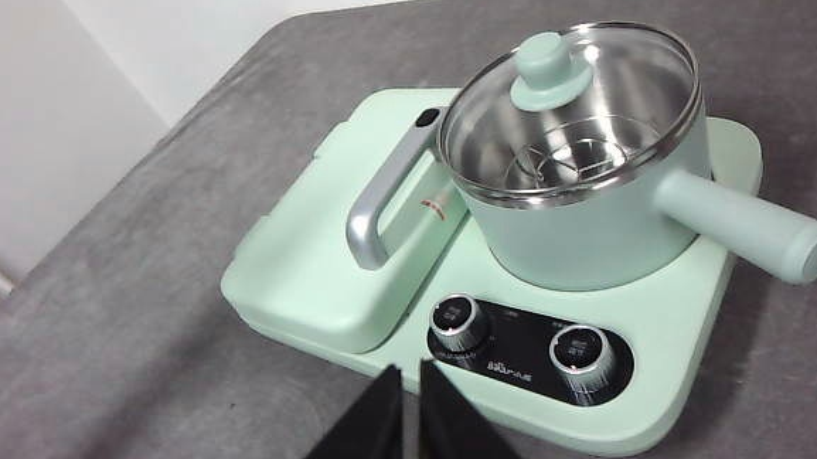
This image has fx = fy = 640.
Check the distance from my fingertips to the pot seen at 571,148. Roughly is fine. Tell me briefly.
I'd put it at 0.31 m.

Test item: indicate whether the lid seen at 589,102 is located left or right of the gripper. Tell me briefly.
Pretty sure it's right.

If we only count the gripper's forward direction, how far is the lid seen at 589,102 from the fingertips? Roughly is fine. Tell me briefly.
The lid seen at 589,102: 0.29 m.

